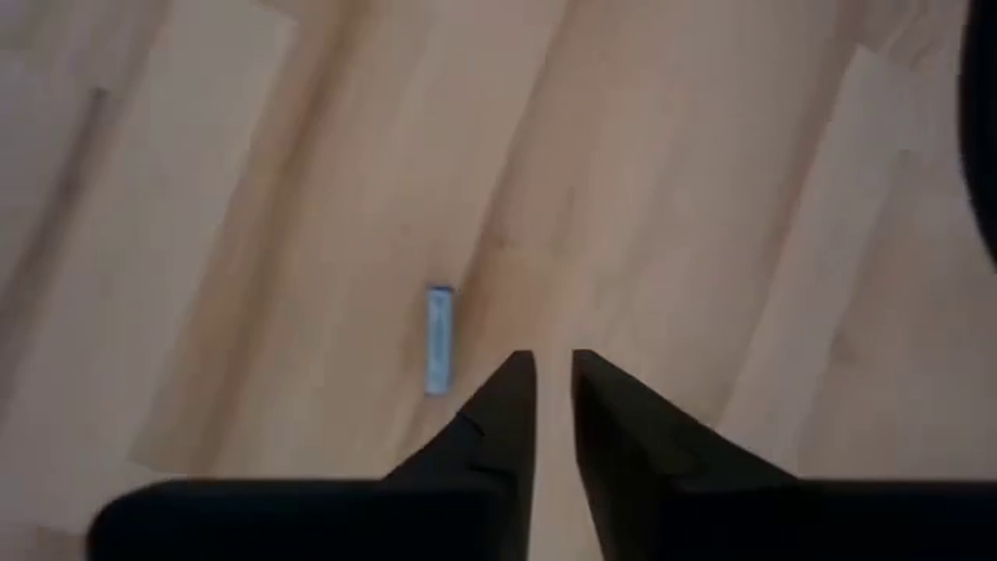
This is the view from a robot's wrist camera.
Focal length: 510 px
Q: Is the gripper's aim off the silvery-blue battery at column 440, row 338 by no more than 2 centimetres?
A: no
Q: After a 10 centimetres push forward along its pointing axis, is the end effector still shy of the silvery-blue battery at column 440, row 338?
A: no
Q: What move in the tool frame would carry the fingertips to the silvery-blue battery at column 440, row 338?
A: left: 3.5 centimetres, then down: 3.3 centimetres, then forward: 8.5 centimetres
